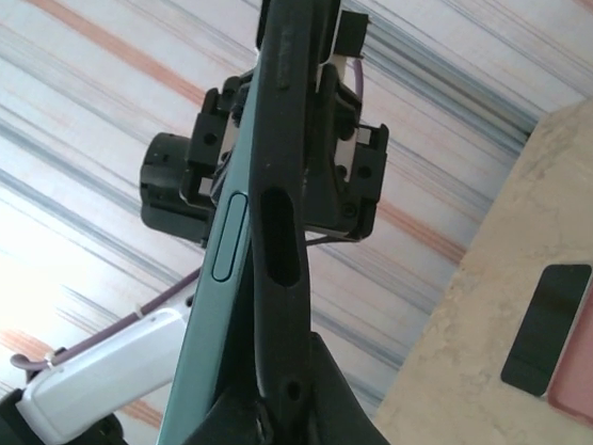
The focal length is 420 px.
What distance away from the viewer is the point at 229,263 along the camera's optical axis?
84 millimetres

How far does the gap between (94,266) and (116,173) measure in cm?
16.7

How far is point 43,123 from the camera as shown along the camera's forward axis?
0.713 metres

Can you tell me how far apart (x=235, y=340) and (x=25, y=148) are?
0.795 meters

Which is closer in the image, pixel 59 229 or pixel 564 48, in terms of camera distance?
pixel 564 48

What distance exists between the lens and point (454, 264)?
0.780 metres

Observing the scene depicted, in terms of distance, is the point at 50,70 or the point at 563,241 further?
the point at 50,70

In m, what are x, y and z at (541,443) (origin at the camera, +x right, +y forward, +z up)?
(0.224, 0.394, -0.202)

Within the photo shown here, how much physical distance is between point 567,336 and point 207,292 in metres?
0.451

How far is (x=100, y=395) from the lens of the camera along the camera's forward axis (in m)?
0.338

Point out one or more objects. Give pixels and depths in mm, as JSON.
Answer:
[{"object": "teal phone", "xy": [218, 311], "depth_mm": 82}]

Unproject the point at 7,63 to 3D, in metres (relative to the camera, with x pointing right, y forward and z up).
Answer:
(-0.505, 0.706, 0.278)

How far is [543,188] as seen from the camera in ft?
2.001

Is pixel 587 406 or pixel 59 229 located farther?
pixel 59 229

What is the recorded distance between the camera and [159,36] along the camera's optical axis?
28.78 inches

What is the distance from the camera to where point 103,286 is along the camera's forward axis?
2.379 feet

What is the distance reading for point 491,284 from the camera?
1.961 feet

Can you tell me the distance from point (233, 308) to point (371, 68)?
757mm
